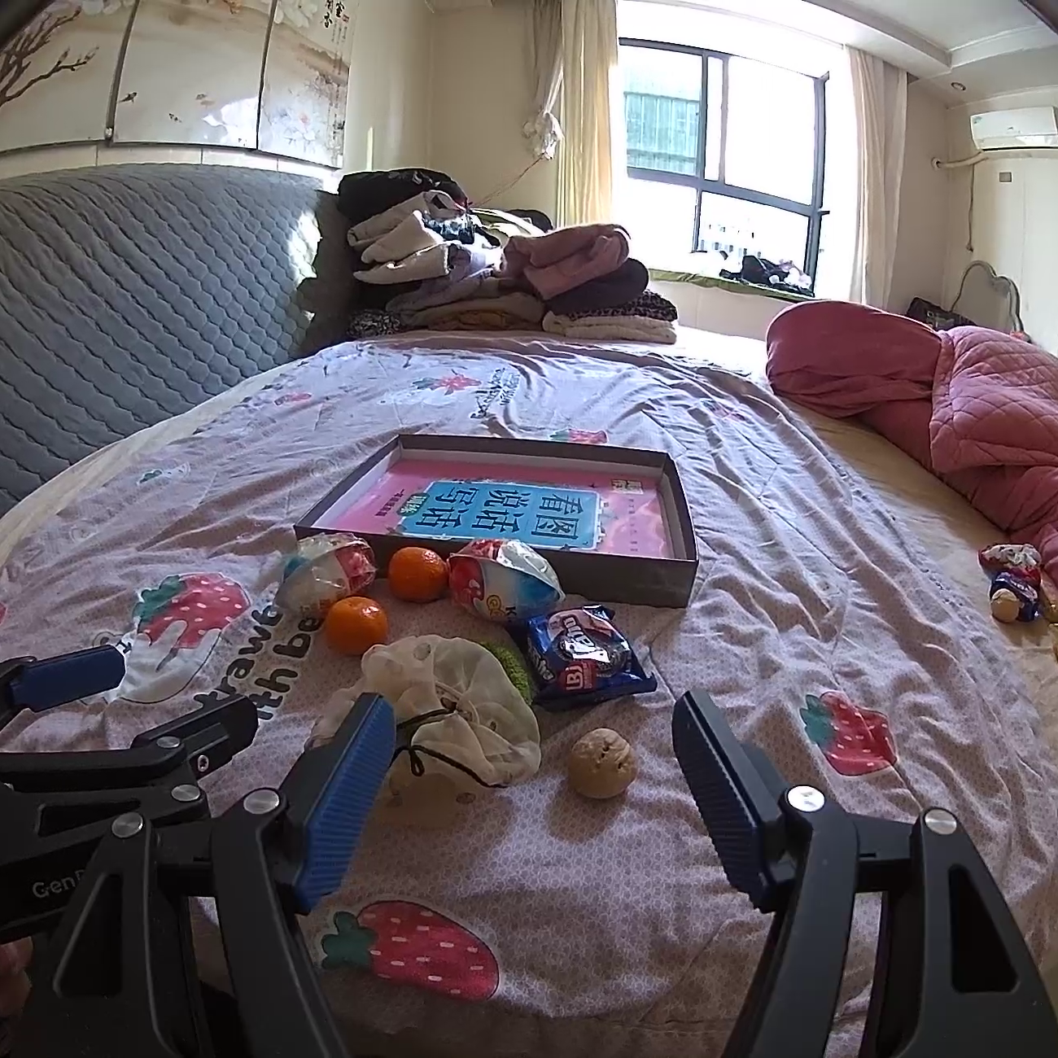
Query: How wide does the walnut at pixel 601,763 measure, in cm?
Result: 3.2 cm
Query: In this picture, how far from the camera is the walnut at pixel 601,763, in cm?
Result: 21.4 cm
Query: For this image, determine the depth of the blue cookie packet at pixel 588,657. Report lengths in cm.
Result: 26.1 cm
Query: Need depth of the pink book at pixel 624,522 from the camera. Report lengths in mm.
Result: 434 mm
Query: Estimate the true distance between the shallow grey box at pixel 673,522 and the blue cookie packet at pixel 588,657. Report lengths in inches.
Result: 8.3 in
